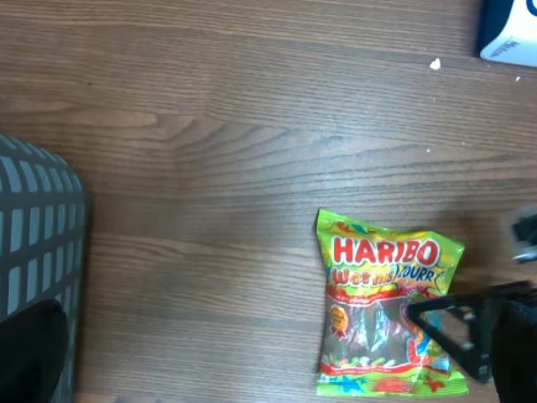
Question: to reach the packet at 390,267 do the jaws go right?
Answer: yes

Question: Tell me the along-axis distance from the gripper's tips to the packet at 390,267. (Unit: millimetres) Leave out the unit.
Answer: 240

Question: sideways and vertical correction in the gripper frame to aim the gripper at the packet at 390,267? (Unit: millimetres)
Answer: right by 112 / down by 171

